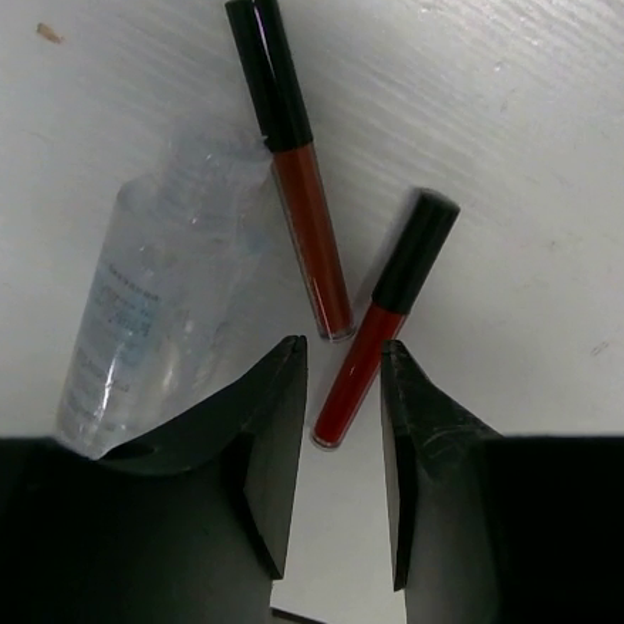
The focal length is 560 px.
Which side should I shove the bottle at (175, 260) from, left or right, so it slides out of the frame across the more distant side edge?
left
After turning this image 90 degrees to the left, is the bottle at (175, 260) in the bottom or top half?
bottom
